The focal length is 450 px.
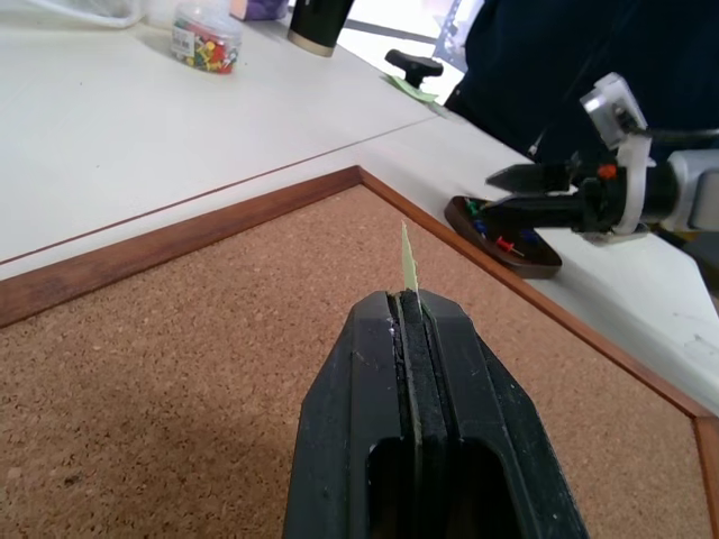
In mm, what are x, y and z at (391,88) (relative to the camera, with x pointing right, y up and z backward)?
(47, 274, -647)

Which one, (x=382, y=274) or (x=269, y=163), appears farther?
(x=269, y=163)

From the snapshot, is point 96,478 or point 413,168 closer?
point 96,478

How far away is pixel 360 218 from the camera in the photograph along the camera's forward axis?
0.294 m

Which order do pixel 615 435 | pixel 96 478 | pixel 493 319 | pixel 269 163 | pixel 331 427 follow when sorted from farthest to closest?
pixel 269 163 → pixel 493 319 → pixel 615 435 → pixel 96 478 → pixel 331 427

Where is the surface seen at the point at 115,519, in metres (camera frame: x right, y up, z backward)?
(-0.064, -0.065, -0.114)

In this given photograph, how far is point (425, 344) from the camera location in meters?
0.071

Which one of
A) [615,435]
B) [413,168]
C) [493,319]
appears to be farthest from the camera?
[413,168]

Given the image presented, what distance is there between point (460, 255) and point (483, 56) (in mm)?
578

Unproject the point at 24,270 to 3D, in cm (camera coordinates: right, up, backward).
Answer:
(-12.4, 0.1, -16.1)

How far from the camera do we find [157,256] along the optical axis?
19.0 centimetres

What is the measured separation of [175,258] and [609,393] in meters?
0.244

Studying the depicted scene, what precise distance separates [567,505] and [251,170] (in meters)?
0.268

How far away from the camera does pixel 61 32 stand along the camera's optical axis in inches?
13.04

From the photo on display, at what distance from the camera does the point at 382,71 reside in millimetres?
717

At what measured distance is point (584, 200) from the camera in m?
0.325

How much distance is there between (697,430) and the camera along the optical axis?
0.258 m

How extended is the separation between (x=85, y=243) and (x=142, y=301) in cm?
4.1

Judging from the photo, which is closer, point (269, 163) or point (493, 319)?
point (493, 319)

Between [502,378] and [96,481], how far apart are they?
0.114 meters

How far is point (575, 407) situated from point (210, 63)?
392mm

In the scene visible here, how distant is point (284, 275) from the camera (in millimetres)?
216

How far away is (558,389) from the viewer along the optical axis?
0.235 m
